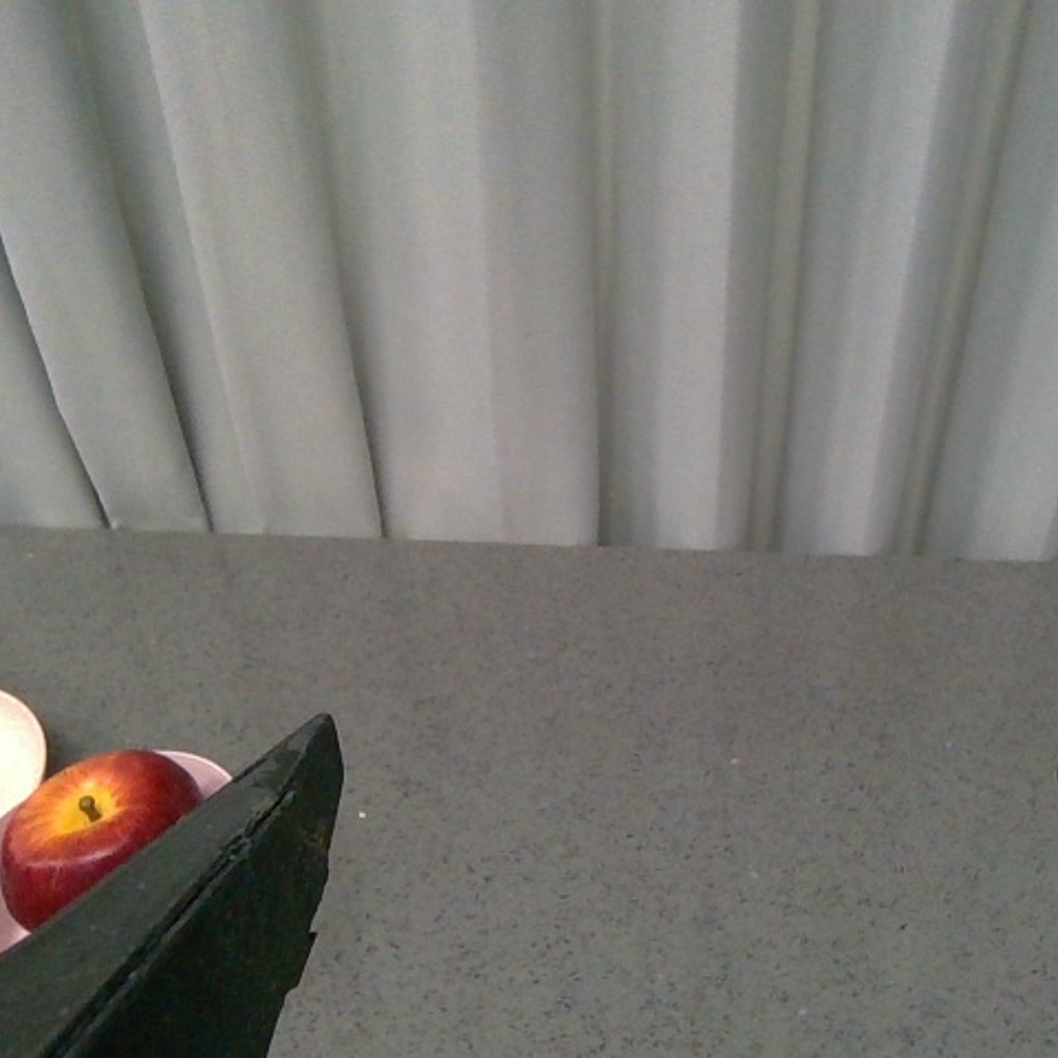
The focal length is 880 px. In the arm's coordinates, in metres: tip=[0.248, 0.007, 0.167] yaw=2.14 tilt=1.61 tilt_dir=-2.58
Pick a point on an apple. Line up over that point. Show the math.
Apple: at (113, 803)
Spot straight below the gripper: below the picture
Error right in the picture ≈ -0.218 m
Error up in the picture ≈ 0.188 m
Picture right, in the arm's axes = (cos(yaw), sin(yaw)) = (cos(2.14), sin(2.14)) = (-0.539, 0.842)
Picture up, in the arm's axes = (-sin(yaw), cos(yaw)) = (-0.842, -0.539)
Move = error right * picture right + error up * picture up = -0.218 * (-0.539, 0.842) + 0.188 * (-0.842, -0.539) = (-0.041, -0.285) m
Goal = tip + move = (0.248, 0.007) + (-0.041, -0.285) = (0.207, -0.278) m
Length of the move = sqrt((-0.041)^2 + (-0.285)^2) = 0.288 m
Already lined up (within 0.02 m)? 0.288 >= 0.02, so no
